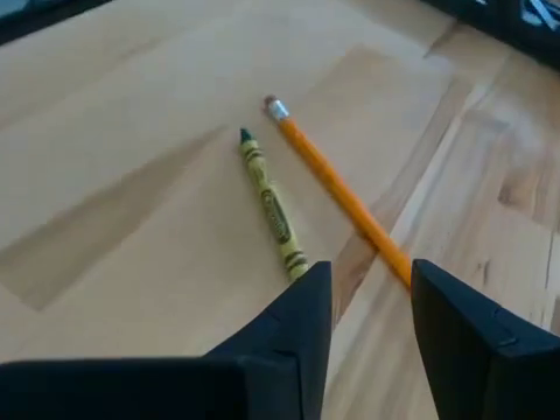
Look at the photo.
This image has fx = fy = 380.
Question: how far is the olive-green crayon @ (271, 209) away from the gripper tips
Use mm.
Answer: 80mm.

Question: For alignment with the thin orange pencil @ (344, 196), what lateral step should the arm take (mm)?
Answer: Left: 4mm.

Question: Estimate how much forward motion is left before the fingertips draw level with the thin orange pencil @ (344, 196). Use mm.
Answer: 86mm.

